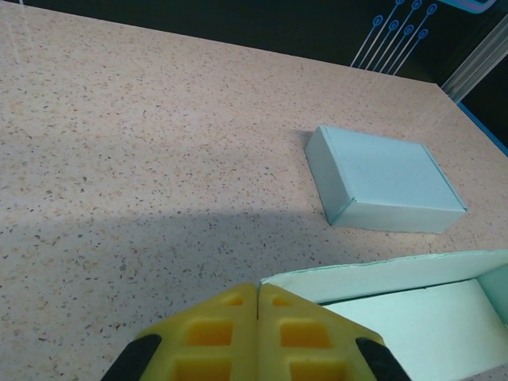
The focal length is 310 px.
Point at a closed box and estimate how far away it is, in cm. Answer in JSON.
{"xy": [385, 178], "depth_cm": 31.2}
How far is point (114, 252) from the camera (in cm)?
22.0
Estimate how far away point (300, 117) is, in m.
0.408
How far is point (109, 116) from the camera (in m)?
0.298
